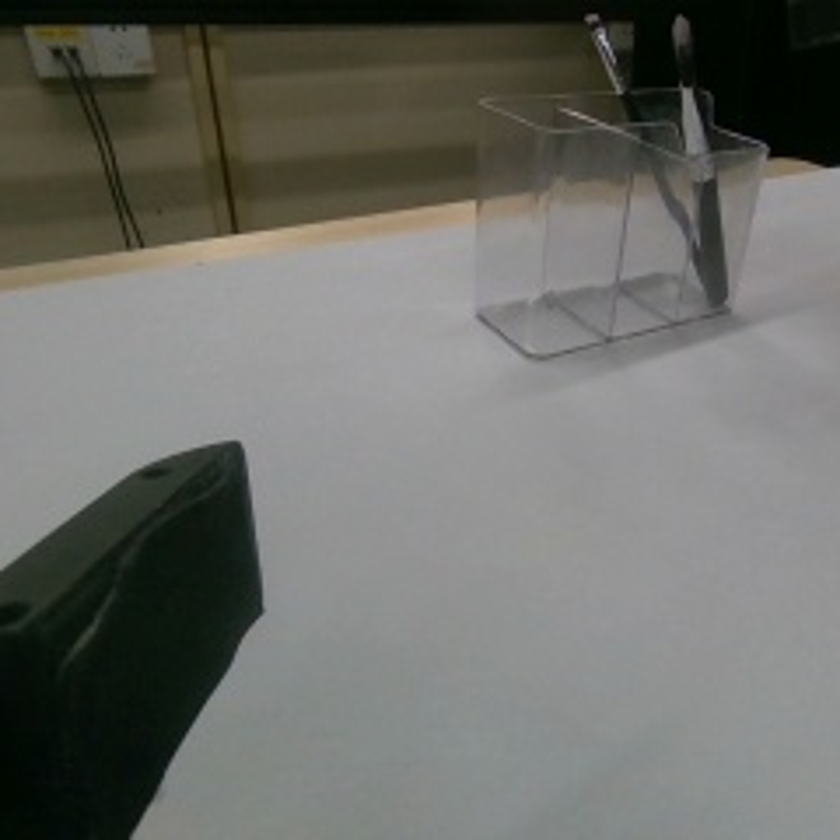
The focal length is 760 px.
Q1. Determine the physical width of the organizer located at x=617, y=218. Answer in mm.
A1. 132

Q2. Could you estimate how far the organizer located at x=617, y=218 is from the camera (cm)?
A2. 32.3

